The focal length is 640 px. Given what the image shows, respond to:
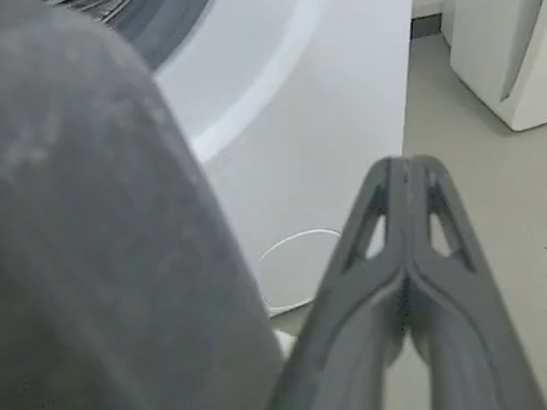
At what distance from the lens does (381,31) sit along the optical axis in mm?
501

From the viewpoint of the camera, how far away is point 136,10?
0.48m

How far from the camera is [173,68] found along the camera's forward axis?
49.3cm

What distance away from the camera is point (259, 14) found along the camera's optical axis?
0.48 metres

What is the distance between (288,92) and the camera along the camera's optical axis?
51.4cm

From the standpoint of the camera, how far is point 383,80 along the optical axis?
1.767 ft

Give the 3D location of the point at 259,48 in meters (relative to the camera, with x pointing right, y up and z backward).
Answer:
(-0.011, 0.123, -0.500)

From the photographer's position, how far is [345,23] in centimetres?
48.6

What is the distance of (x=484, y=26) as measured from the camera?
900mm

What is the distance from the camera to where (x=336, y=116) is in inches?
21.56
